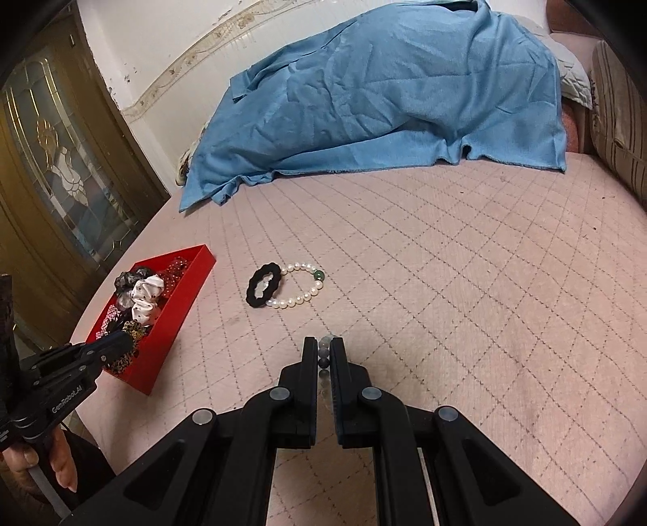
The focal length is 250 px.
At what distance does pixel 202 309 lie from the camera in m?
0.31

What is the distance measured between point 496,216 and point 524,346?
0.17 m

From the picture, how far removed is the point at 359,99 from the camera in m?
0.38

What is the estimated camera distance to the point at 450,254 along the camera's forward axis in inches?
9.26

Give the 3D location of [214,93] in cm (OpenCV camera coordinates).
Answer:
(-42.7, -75.8, 73.3)

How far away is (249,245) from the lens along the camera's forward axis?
37.5 cm

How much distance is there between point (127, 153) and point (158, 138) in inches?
7.48

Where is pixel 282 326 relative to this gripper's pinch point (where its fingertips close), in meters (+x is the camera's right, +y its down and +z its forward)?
(-0.038, 0.012, 0.117)

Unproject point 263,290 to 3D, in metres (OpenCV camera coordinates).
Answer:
(-0.068, 0.013, 0.294)

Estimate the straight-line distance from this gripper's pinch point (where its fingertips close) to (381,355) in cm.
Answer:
8.2

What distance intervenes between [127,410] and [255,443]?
313 mm

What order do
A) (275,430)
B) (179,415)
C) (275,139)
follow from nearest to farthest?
(275,430)
(179,415)
(275,139)

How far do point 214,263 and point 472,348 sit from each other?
0.37 meters

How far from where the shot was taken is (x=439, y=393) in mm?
151

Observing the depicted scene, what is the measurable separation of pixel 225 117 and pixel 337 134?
0.45 meters

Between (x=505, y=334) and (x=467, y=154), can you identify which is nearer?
(x=505, y=334)

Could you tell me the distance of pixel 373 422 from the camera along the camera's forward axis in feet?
0.21

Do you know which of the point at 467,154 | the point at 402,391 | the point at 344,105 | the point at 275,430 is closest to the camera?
the point at 275,430

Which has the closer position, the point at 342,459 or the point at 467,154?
the point at 342,459

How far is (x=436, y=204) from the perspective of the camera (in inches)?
11.58

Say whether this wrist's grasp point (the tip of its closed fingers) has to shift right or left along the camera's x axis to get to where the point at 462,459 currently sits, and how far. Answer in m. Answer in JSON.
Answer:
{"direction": "right", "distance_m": 0.034}

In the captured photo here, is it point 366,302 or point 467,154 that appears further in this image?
point 467,154

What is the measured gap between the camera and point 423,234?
0.877 feet

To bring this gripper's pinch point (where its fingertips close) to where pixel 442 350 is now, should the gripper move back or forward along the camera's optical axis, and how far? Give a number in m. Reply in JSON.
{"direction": "forward", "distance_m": 0.044}

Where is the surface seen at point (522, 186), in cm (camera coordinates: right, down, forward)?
(30.4, -13.8, 25.9)

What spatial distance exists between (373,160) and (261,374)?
1.368 ft

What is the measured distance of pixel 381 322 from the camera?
0.21 m
